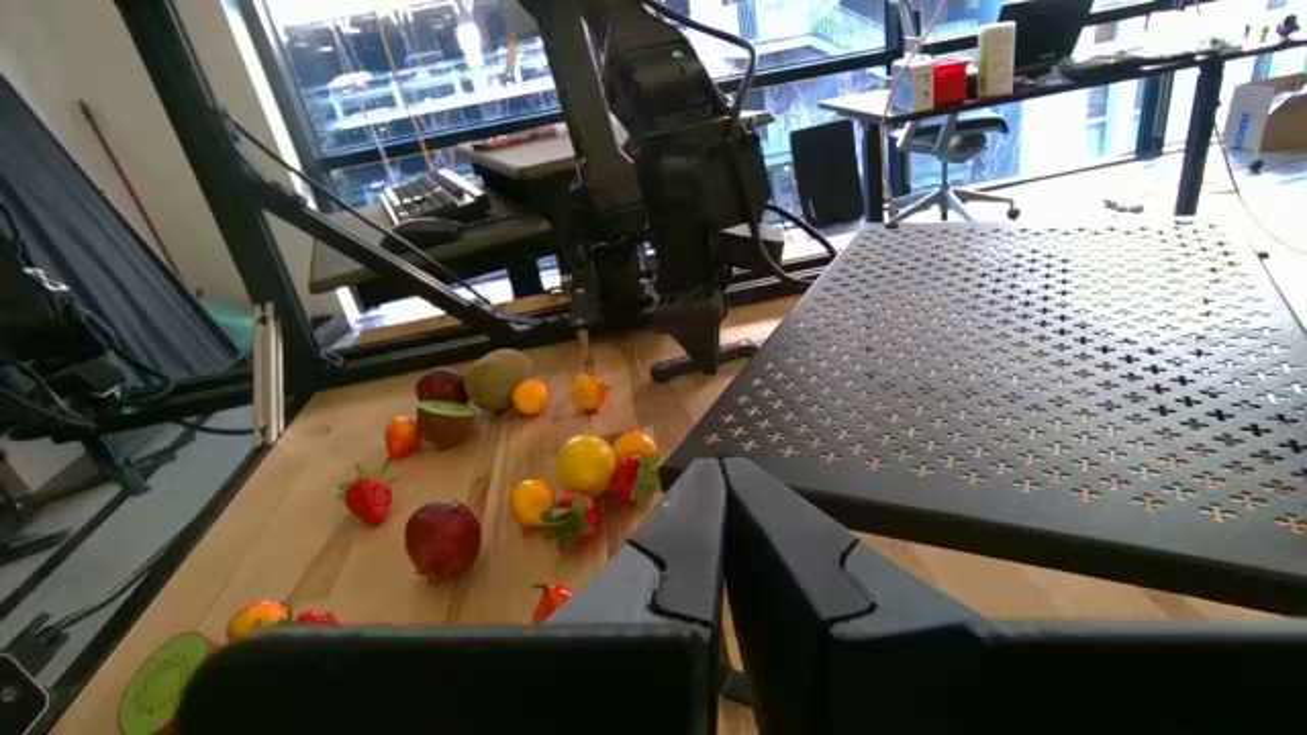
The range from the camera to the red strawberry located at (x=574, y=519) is 42.0 cm.
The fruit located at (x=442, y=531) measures 4.6 cm across.
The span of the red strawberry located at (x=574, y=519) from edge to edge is 3.2 cm.
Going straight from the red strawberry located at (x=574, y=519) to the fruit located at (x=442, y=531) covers 8.1 cm.
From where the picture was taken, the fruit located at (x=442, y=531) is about 40.6 cm away.
